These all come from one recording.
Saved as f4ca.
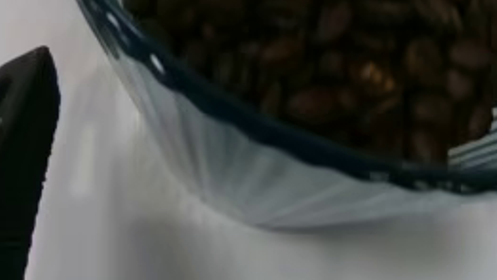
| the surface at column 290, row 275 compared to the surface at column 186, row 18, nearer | The surface at column 186, row 18. |
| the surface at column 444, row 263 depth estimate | 15.6cm. |
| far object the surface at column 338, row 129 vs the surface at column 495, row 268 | The surface at column 495, row 268. |
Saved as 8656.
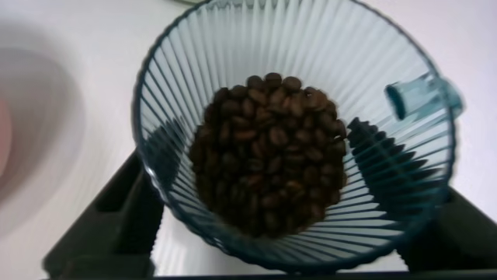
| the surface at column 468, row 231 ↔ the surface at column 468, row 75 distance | 20.7cm. |
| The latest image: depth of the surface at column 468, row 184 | 17.3cm. |
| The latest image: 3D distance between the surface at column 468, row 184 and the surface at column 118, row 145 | 24.3cm. |
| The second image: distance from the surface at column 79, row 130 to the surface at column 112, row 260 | 14.2cm. |
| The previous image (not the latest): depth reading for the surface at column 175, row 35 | 10.6cm. |
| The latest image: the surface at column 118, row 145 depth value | 17.0cm. |
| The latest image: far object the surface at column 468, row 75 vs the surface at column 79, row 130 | The surface at column 468, row 75. |
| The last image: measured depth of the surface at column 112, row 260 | 6.2cm. |
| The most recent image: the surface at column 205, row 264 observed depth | 14.6cm. |
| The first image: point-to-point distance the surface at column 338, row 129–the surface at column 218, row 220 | 5.9cm. |
